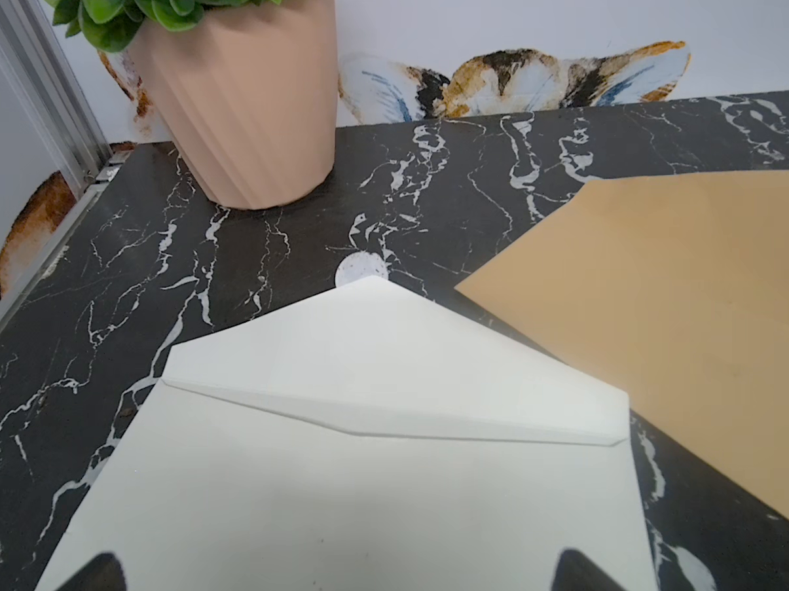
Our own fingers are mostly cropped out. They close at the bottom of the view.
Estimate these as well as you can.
[INFO] the brown envelope @ (771, 300) in-plane TCP correction: right 20.4 cm, up 0.5 cm
[INFO] fingertips to the white envelope @ (361, 469): 8.8 cm
